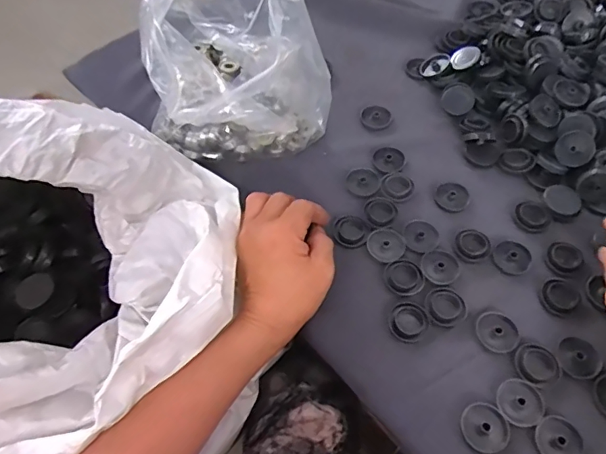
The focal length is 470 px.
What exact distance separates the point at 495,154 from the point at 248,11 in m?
0.295

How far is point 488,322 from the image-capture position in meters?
0.387

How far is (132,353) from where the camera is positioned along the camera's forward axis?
315 millimetres

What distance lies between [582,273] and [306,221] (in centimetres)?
24.5

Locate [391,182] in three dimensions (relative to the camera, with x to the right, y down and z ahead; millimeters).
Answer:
(87, -44, 465)

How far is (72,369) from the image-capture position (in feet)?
1.099

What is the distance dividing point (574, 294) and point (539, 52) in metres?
0.265

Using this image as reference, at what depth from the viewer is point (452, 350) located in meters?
0.377

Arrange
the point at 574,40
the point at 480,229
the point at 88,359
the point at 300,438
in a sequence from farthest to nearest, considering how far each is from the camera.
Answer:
the point at 574,40
the point at 480,229
the point at 300,438
the point at 88,359

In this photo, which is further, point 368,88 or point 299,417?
point 368,88

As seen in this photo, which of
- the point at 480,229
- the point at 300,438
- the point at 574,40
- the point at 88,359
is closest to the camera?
the point at 88,359

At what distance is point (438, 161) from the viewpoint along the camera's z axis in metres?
0.484

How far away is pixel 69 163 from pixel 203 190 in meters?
0.120

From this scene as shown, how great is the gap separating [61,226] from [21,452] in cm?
21.8

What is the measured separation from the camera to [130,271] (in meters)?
0.373

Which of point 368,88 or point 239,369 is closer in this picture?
point 239,369

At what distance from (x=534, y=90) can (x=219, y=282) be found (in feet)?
1.264

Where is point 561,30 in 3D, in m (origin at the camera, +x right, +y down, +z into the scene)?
(0.292, -0.221, 0.534)

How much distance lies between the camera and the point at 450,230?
1.433 ft

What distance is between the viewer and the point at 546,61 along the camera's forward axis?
1.626 ft

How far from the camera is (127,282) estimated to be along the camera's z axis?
0.370m

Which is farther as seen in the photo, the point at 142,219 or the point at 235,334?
the point at 142,219

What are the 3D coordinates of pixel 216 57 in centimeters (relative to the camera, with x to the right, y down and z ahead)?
(-10.0, -19.5, 54.4)
